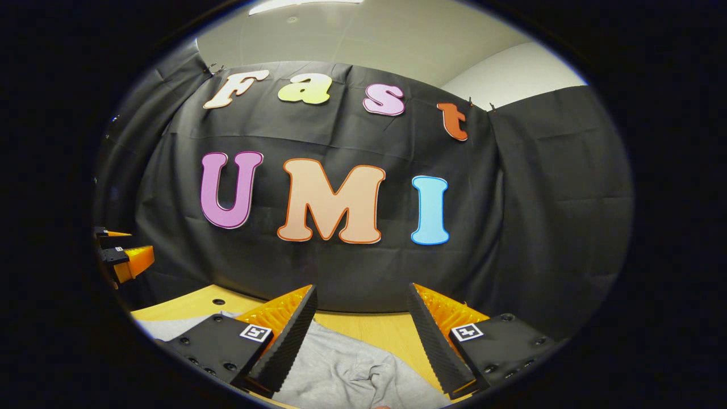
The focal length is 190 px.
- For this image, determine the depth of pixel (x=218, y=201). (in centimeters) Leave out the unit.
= 51.3
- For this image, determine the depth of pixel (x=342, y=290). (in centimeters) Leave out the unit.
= 63.9
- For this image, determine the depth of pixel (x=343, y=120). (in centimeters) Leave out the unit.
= 72.0
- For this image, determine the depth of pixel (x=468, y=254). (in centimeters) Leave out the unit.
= 72.7
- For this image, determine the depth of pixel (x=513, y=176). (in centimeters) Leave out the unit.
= 74.8
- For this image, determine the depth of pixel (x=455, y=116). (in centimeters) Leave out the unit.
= 87.0
